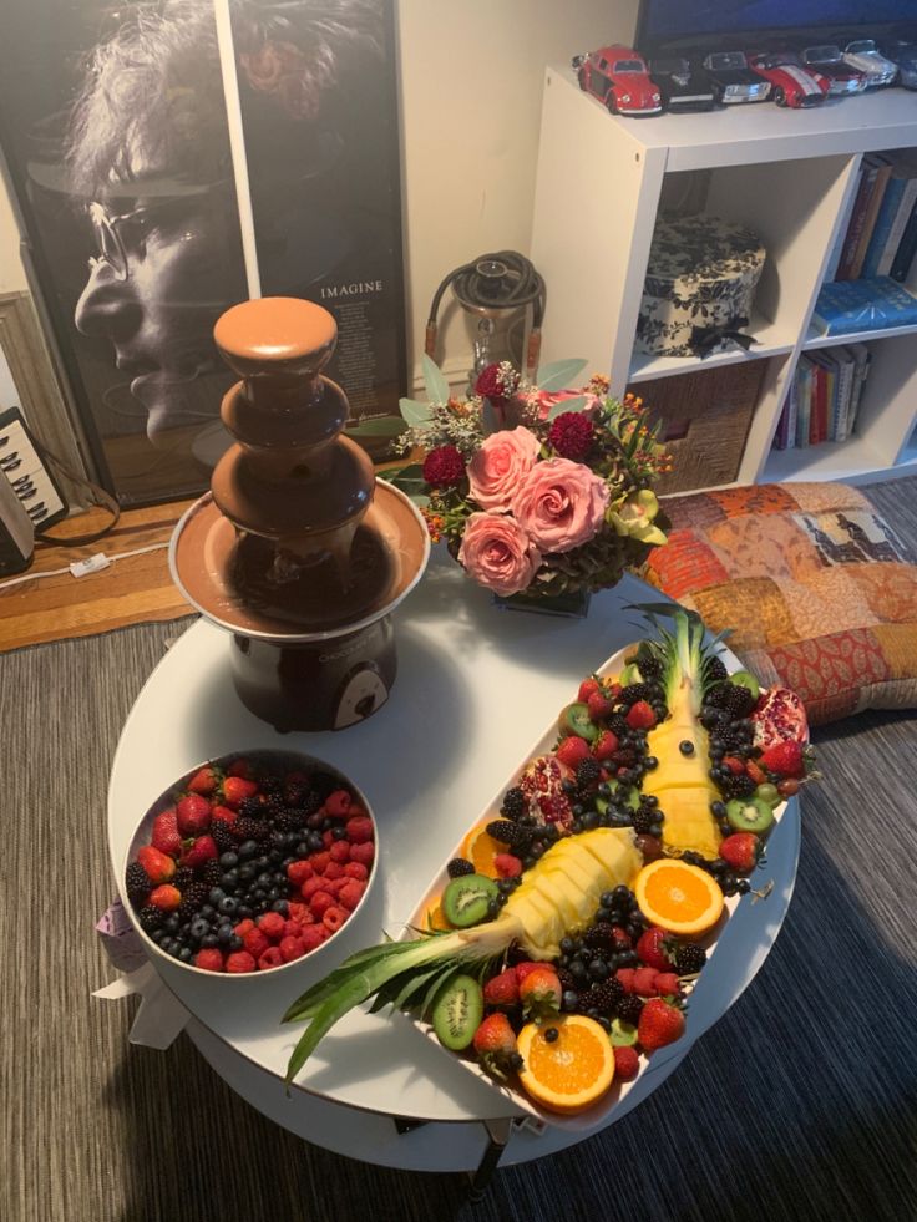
(1) Tell me how long the book on shelf seen at (857, 218) is, end to end. Give it in centimetres. Number only.
Solution: 19
(2) Tell me if the flower arrangement seen at (536, 480) would slide into a 70cm opening without touching the sides. (Y/N)
Solution: Y.
(3) Width of the black bowl of berries seen at (249, 862) please. Give it in centimetres. Number only.
Solution: 24
(4) I want the one farther from the camera, the book on shelf seen at (857, 218) or the flower arrangement seen at (536, 480).
Solution: book on shelf
